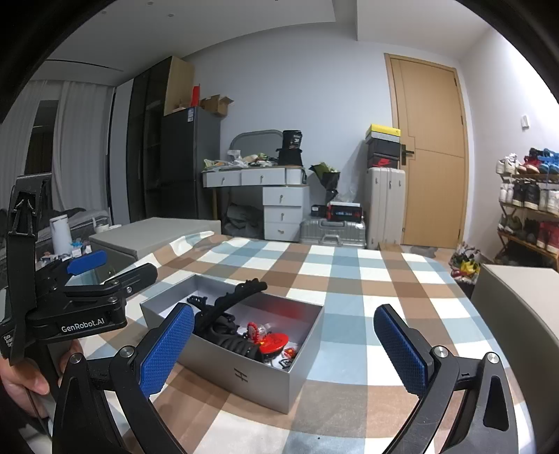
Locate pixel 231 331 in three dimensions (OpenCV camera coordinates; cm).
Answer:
(-5.5, 9.1, 20.4)

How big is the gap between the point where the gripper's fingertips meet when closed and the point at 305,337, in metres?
0.12

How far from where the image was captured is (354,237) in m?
1.44

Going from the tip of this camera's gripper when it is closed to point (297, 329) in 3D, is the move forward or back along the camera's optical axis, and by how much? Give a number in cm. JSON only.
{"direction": "forward", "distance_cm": 10.0}

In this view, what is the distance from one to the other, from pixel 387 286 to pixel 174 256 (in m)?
0.50

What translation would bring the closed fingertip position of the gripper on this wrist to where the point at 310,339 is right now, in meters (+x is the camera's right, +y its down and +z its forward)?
(0.020, 0.043, 0.036)

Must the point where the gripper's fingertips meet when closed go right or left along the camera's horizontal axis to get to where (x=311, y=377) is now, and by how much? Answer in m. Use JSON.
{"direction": "right", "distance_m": 0.025}

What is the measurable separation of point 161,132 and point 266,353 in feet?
8.08

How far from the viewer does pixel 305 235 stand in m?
1.53

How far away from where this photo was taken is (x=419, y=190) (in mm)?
1821

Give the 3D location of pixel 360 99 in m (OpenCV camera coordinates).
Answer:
(0.749, -1.426, 1.712)

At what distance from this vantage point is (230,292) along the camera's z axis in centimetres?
25.6

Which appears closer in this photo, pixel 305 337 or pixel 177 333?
pixel 177 333

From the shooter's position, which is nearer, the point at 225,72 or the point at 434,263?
the point at 434,263

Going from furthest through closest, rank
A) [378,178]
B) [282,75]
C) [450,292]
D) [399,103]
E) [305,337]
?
[282,75]
[399,103]
[378,178]
[450,292]
[305,337]

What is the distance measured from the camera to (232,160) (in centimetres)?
197.5

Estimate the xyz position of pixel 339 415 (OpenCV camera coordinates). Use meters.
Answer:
(0.047, 0.151, 0.139)

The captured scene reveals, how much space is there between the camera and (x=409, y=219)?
193.5cm

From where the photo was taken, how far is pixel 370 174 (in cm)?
156.7

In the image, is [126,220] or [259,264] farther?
[126,220]

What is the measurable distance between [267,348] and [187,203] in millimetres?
2072

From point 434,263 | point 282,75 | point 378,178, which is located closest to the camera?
point 434,263

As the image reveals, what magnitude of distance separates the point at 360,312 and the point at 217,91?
274.9 centimetres

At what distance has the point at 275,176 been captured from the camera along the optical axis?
169.5cm

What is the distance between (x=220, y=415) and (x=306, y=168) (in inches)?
83.50

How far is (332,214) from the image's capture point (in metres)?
1.46

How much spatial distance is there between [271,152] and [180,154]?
930 mm
